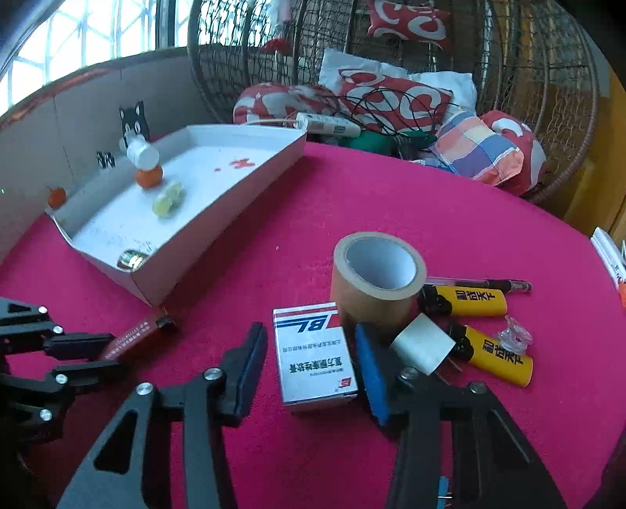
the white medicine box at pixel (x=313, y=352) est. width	3.3 cm.
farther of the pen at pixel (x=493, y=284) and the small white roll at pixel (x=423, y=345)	The pen.
